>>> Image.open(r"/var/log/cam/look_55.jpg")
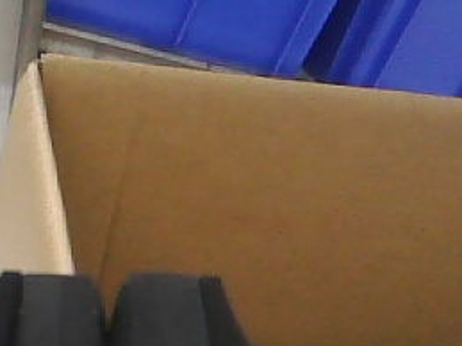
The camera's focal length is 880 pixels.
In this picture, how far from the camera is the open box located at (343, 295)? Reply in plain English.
Measured from the camera, the open box located at (343, 295) is 505 mm away.
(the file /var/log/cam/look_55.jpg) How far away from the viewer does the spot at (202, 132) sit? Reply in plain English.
The spot at (202, 132) has a depth from the camera of 423 mm.
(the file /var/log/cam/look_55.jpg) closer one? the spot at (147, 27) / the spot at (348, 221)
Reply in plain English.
Of the two, the spot at (147, 27) and the spot at (348, 221), the one nearest the camera is the spot at (348, 221).
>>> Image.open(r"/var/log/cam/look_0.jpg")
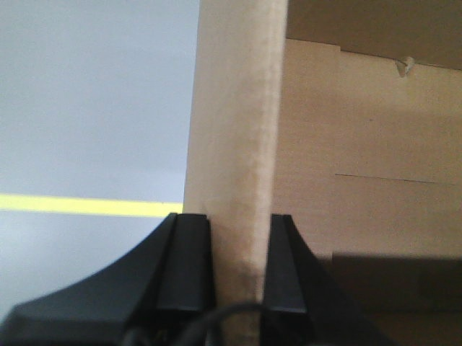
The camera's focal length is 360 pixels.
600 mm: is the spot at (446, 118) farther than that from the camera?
no
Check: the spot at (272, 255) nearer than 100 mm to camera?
yes
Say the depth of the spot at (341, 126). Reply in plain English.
The spot at (341, 126) sits 355 mm from the camera.
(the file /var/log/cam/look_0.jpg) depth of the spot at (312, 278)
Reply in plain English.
The spot at (312, 278) appears at a camera distance of 80 mm.
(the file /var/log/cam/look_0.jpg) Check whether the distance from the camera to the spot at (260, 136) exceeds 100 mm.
no
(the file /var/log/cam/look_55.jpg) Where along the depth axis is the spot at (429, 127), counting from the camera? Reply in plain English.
The depth of the spot at (429, 127) is 453 mm.
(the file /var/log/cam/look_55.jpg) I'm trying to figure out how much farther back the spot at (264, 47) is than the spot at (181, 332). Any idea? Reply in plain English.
The front-to-back separation from the spot at (181, 332) back to the spot at (264, 47) is 680 mm.
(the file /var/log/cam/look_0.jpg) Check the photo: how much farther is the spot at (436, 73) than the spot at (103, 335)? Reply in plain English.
From the viewpoint, the spot at (436, 73) is farther than the spot at (103, 335) by approximately 350 mm.
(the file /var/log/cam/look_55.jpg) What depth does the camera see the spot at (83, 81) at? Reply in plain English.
In camera coordinates, the spot at (83, 81) has a depth of 390 mm.
